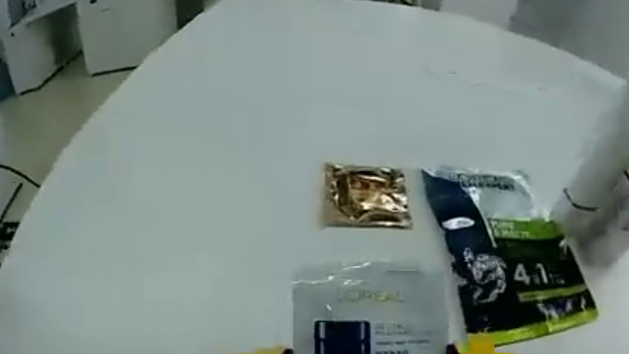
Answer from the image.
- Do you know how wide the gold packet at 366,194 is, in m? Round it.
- Roughly 0.06 metres
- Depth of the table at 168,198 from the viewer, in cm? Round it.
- Roughly 21 centimetres
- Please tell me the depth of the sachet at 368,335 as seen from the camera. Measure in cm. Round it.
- Roughly 11 centimetres
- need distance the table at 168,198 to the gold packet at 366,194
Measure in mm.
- Roughly 152 millimetres
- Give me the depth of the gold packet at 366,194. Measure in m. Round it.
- Roughly 0.24 metres
